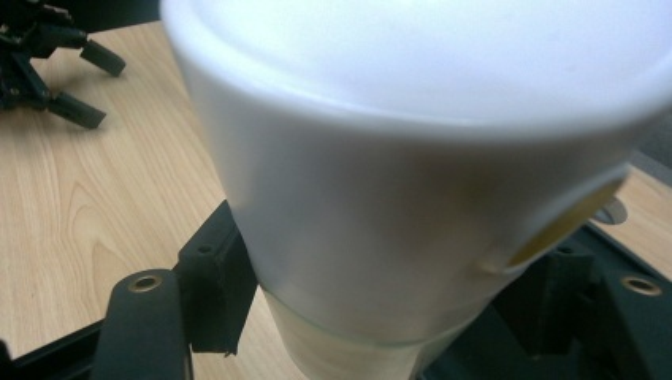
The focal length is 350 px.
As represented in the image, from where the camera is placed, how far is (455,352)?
0.731 feet

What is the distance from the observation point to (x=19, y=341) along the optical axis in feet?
0.699

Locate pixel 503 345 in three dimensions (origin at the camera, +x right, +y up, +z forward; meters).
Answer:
(0.111, -0.103, 0.226)

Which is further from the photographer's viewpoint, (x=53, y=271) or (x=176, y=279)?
(x=53, y=271)

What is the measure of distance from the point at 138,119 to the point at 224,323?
0.349 meters

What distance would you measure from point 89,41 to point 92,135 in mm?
115

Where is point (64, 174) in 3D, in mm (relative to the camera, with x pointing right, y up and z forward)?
(-240, 13, 302)

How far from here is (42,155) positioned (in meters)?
0.315

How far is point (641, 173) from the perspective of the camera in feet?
1.107

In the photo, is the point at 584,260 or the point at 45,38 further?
the point at 45,38

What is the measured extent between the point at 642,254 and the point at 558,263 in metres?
0.291

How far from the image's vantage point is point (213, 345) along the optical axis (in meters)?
0.076

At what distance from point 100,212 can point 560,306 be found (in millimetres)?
315

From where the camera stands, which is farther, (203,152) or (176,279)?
(203,152)

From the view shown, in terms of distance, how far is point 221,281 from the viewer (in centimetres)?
7.2

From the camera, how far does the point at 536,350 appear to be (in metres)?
0.076

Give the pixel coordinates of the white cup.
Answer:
[412,159]

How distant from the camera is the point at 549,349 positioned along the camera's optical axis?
0.076 m
